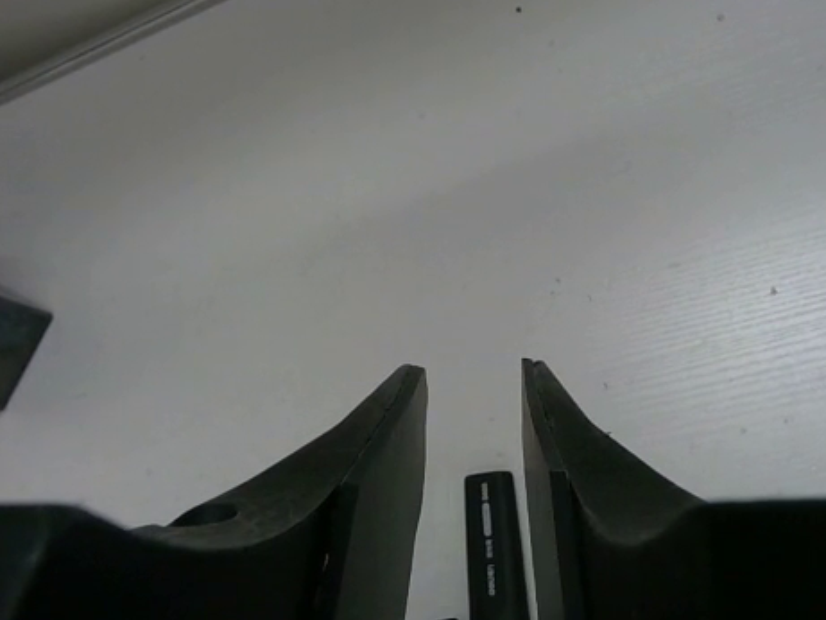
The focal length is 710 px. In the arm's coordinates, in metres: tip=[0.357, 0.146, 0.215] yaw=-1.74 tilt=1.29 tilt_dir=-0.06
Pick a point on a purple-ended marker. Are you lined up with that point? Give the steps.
Purple-ended marker: pixel (497, 577)
Where the gripper would land if lowered straight down: (641, 482)
Error right in the picture ≈ -0.062 m
Error up in the picture ≈ -0.039 m
Picture right, in the arm's axes = (cos(yaw), sin(yaw)) = (cos(-1.74), sin(-1.74)) = (-0.168, -0.986)
Picture up, in the arm's axes = (-sin(yaw), cos(yaw)) = (0.986, -0.168)
Move = error right × picture right + error up × picture up = -0.062 × (-0.168, -0.986) + (-0.039) × (0.986, -0.168) = (-0.028, 0.068) m
Target = tip + move = (0.357, 0.146) + (-0.028, 0.068) = (0.329, 0.214) m
Length of the move = √((-0.028)² + 0.068²) = 0.074 m
Lined up (within 0.02 m)? 0.074 ≥ 0.02, so no
